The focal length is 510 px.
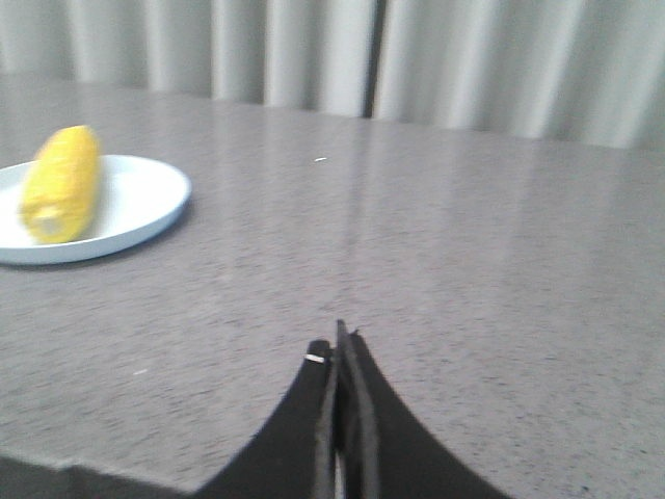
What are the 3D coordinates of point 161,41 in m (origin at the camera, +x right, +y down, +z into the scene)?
(-0.260, -0.304, 0.798)

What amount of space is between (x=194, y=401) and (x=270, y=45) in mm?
624

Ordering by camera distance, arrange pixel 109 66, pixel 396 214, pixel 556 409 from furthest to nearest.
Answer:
pixel 109 66, pixel 396 214, pixel 556 409

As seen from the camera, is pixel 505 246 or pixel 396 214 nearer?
pixel 505 246

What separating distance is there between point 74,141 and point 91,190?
60mm

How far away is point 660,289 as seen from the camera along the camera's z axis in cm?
39.2

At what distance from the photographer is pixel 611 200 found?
0.546 meters

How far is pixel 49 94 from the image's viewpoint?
773 mm

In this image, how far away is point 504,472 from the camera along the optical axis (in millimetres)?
240

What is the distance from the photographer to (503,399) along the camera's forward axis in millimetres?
281

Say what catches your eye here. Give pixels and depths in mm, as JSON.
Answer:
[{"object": "plate", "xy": [136, 203], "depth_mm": 461}, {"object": "corn", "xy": [61, 182], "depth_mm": 383}]

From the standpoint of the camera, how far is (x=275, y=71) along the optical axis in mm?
781

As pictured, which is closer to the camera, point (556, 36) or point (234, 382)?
point (234, 382)

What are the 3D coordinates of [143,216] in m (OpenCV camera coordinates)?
(-0.158, -0.018, 0.438)

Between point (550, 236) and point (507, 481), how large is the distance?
0.277 m

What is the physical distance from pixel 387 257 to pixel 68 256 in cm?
23.6

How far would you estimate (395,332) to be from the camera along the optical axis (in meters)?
0.327

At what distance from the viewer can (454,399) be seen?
279 millimetres
